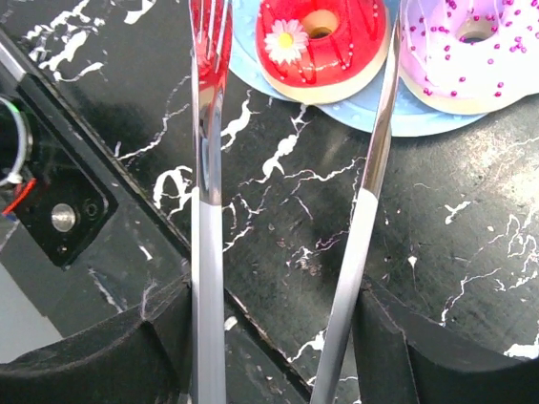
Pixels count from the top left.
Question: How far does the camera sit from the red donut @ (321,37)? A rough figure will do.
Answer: about 205 mm

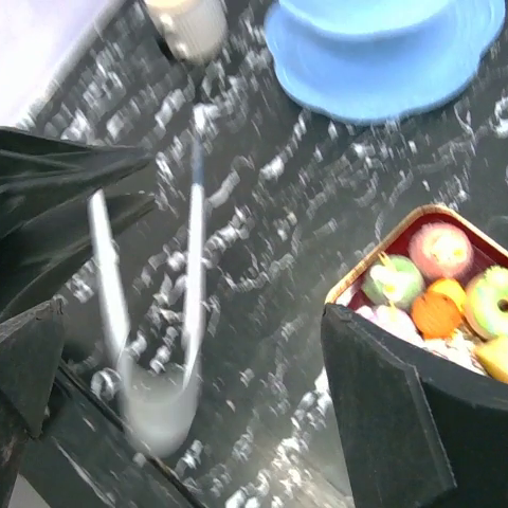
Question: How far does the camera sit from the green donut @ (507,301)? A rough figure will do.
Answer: about 428 mm

